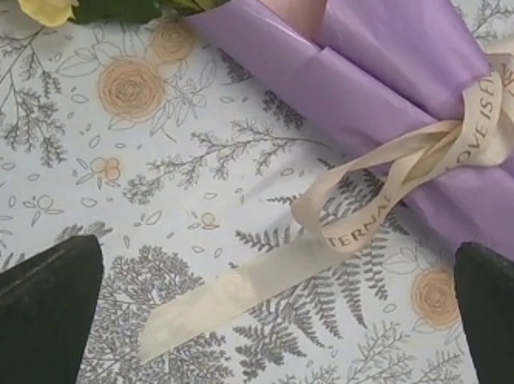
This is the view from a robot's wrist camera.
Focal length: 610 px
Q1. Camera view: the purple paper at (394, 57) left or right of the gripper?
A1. right

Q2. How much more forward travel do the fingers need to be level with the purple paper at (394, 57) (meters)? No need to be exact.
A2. 0.19 m

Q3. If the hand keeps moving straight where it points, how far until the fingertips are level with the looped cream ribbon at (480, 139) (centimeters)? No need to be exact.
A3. 15 cm

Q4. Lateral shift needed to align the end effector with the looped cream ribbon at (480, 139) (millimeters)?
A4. 111 mm to the right

